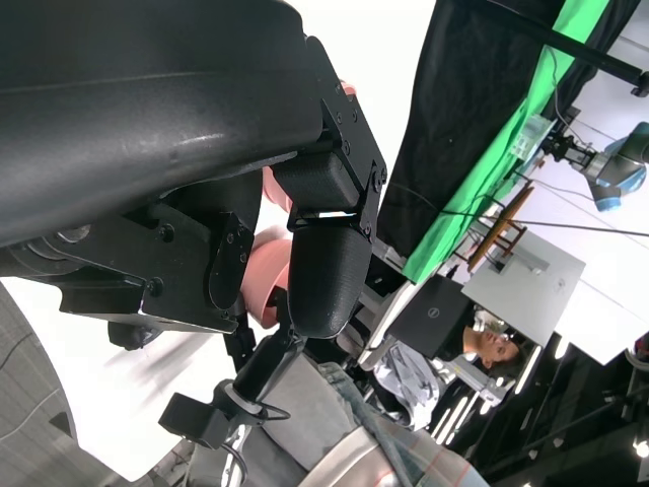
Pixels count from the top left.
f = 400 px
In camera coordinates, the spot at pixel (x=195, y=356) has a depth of 54.2 centimetres.
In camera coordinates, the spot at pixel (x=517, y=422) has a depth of 385.8 centimetres.
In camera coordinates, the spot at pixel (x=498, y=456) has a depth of 382.0 centimetres.
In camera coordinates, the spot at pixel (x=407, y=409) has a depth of 223.1 centimetres.
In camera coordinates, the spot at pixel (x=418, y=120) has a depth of 97.2 centimetres.
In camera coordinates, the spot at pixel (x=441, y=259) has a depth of 132.9 centimetres.
